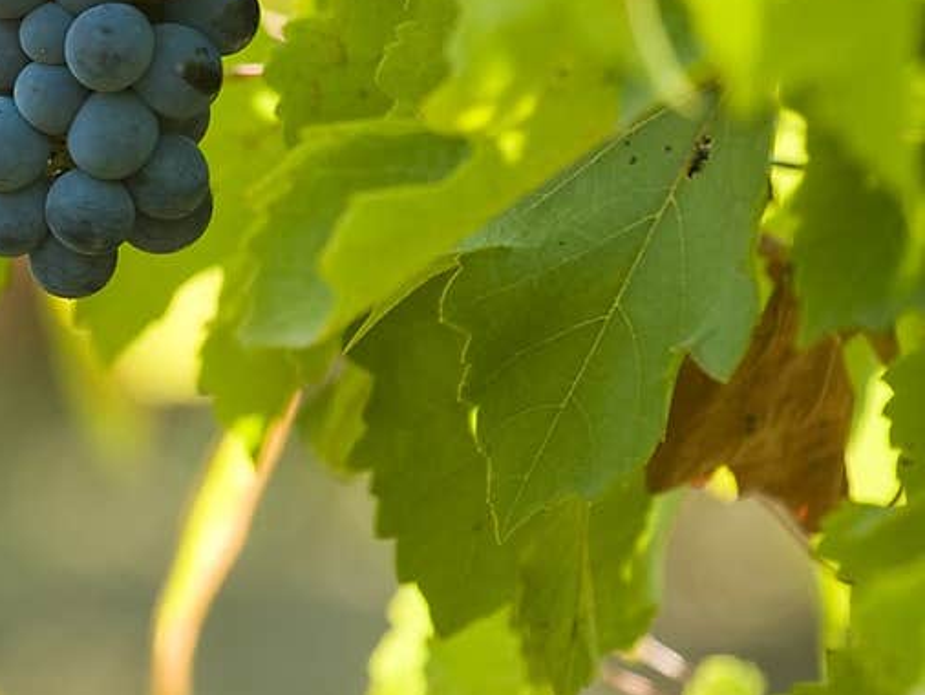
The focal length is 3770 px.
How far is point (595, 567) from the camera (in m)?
0.799
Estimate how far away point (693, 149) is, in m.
0.697
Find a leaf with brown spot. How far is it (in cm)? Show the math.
Position in the image: (766, 416)
Edge pixels: (735, 481), (788, 262)
Size in pixels = √((788 - 735)² + (481 - 262)²) = 225 px
True size ≈ 4.9 cm
Depth = focal length · true size / size in pixels = 3770 · 4.9 / 225 = 82.1 cm
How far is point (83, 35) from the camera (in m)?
0.673
